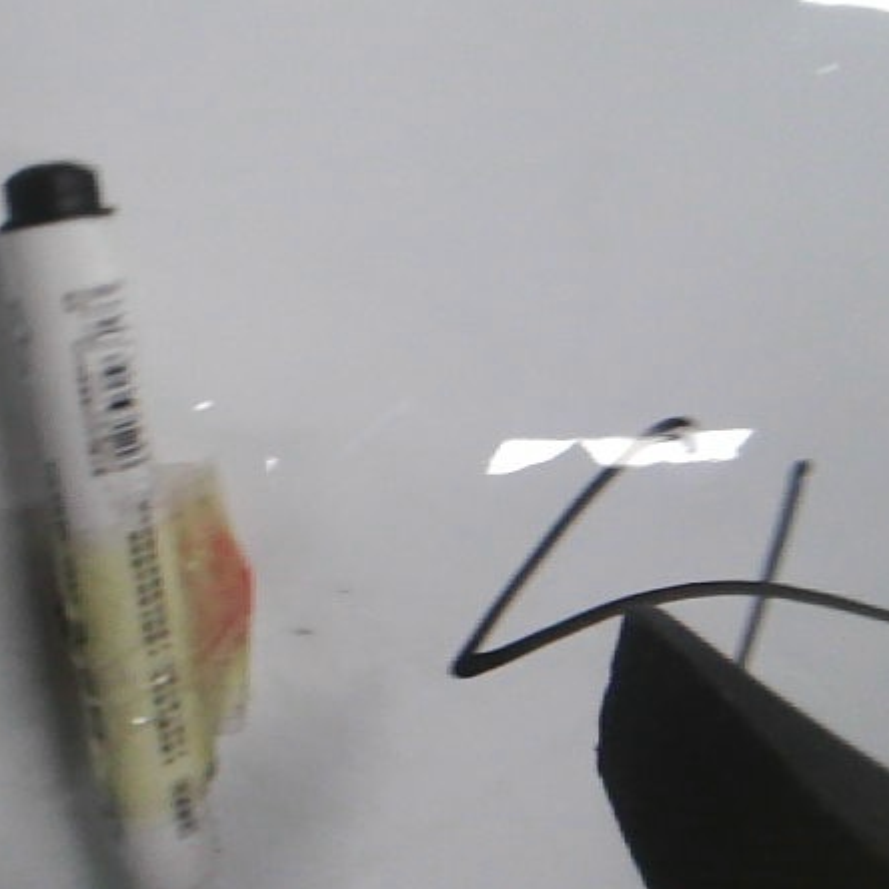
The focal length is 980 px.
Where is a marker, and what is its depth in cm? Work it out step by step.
Location: (129, 619)
Edge pixels: (54, 548), (170, 527)
Size in the image = √((170 − 54)² + (548 − 527)²) = 118 px
Physical size ≈ 1.6 cm
Depth = focal length × physical size ÷ size in the image = 980 × 1.6 ÷ 118 = 13.3 cm
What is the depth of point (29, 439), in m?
0.150
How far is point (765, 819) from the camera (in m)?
0.081
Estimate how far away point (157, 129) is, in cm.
15.1
